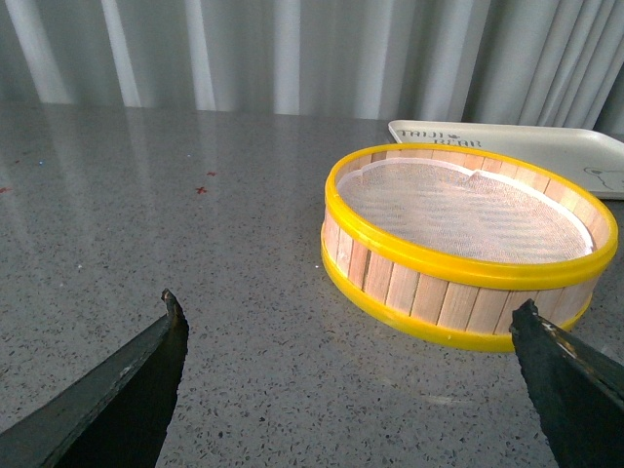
the round wooden steamer basket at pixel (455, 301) left or right of hand	right
approach-axis distance from the jaw tips to the round wooden steamer basket (inches)	4.4
